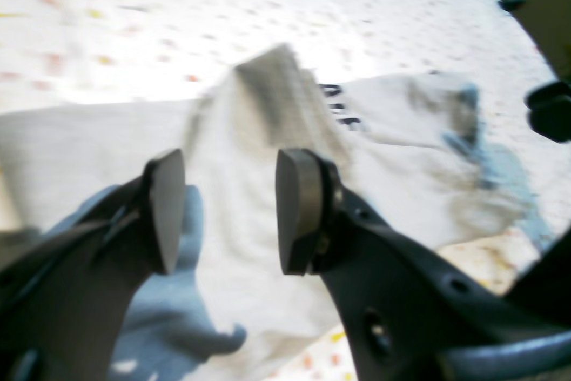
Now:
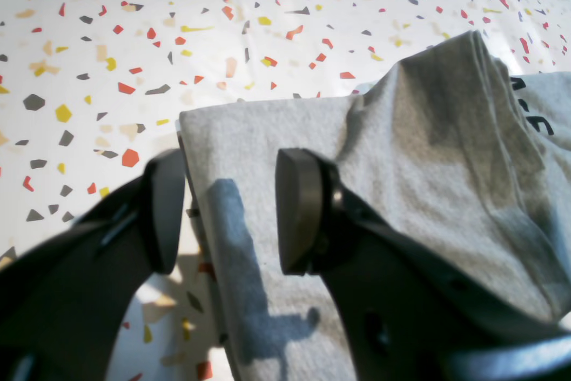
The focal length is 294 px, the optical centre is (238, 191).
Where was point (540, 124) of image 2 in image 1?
[355, 124]
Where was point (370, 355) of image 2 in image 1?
on the gripper
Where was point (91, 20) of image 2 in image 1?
out of view
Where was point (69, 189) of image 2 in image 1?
out of view
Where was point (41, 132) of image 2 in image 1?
out of view
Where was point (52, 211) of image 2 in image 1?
out of view
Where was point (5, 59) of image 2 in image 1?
out of view
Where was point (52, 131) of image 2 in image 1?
out of view
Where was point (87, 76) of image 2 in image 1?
out of view
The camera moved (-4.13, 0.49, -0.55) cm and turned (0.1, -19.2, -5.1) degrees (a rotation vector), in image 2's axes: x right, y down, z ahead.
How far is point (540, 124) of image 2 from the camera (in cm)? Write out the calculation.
Same point in image 1: (355, 124)
Lens distortion: too large to triangulate
Depth: about 24.3 cm
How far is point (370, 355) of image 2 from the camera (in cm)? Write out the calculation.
Same point in image 1: it moves with the camera, so can't triangulate
Depth: about 7.2 cm
